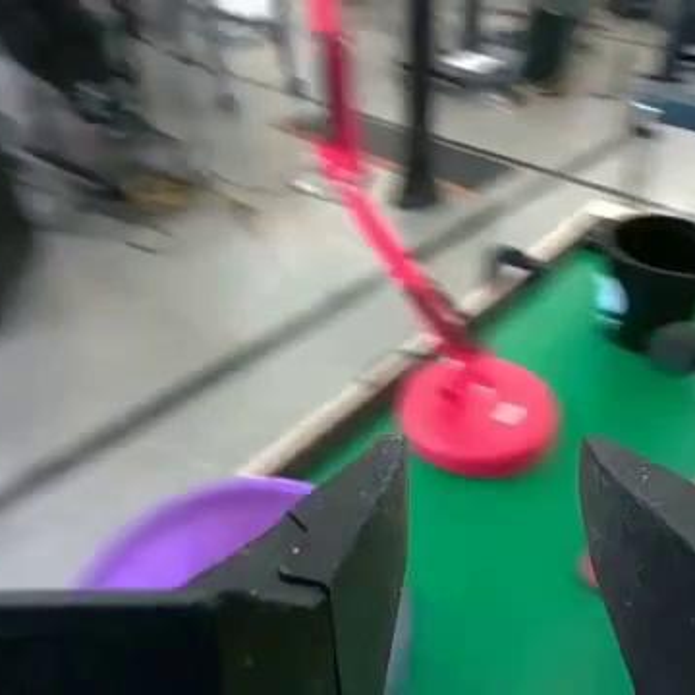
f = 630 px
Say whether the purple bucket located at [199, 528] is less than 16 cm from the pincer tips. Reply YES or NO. NO
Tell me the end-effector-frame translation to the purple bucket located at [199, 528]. left: 15.3 cm, down: 16.7 cm and forward: 21.4 cm
